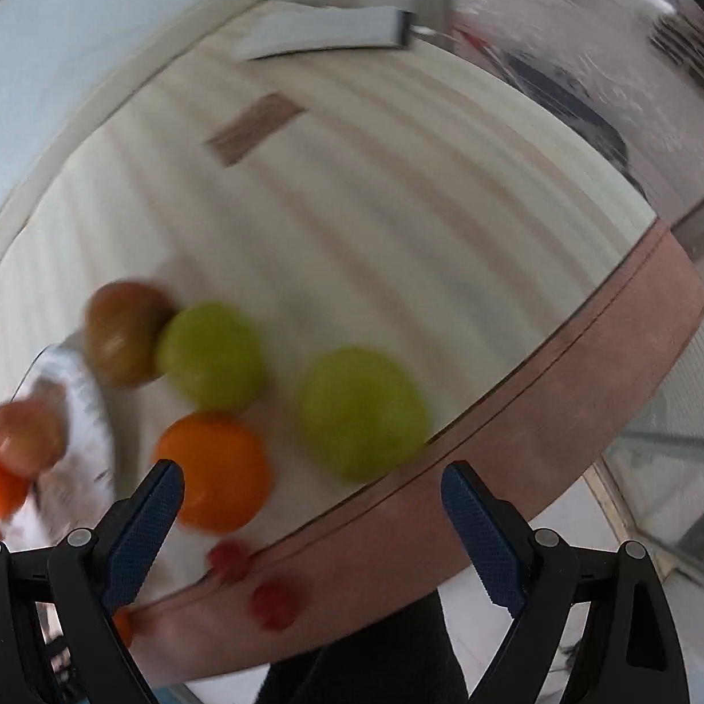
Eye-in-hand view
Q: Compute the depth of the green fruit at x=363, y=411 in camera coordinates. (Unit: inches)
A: Approx. 5.6 inches
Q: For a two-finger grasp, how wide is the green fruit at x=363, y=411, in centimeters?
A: Approx. 5.1 centimeters
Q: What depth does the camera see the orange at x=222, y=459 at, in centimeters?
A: Approx. 15.3 centimeters
